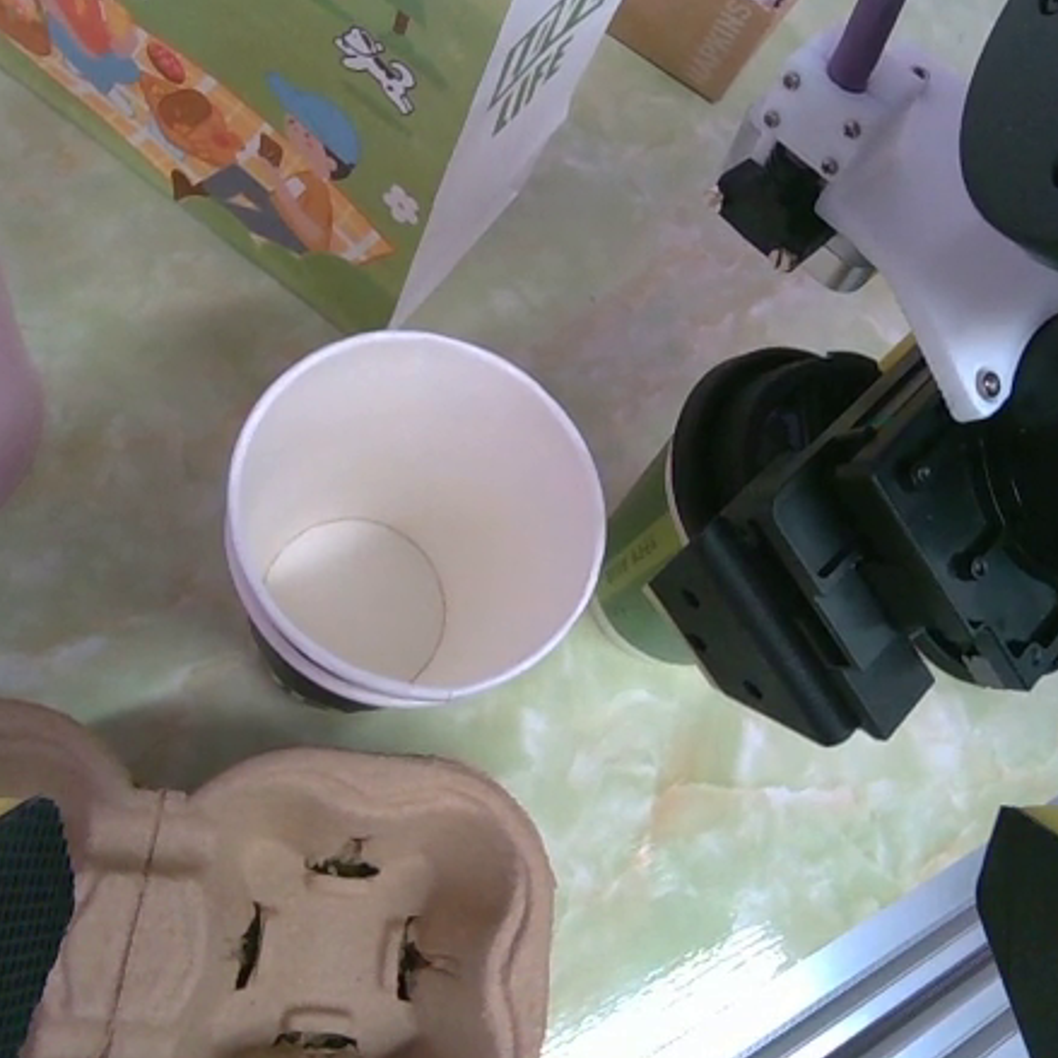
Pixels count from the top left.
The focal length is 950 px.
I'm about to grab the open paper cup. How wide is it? 8.8 centimetres
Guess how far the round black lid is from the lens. 25.7 centimetres
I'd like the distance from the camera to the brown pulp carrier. 26.5 centimetres
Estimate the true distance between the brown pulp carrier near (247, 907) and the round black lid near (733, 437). 18.9 centimetres
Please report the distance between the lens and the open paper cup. 31.3 centimetres
